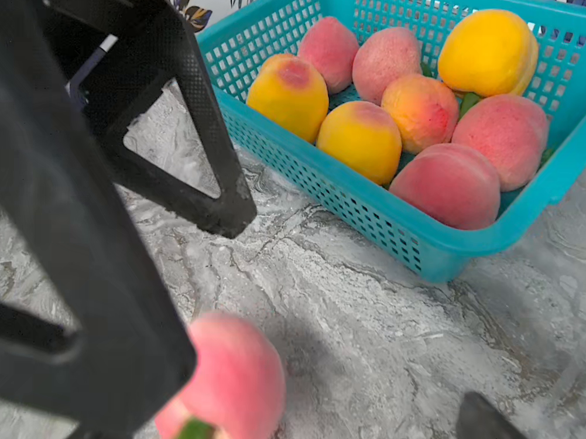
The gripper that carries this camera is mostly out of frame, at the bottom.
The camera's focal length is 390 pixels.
[request] Work out how far left or right the peach at (233, 392) is from the claw. (in m) Answer in a sentence.
[reply] With respect to the gripper tips, the lateral displacement of the peach at (233, 392) is 0.033m to the left.
[request] What is the distance between the camera and the peach at (233, 392) (m)? Answer in a sentence.
[reply] The camera is separated from the peach at (233, 392) by 0.199m.
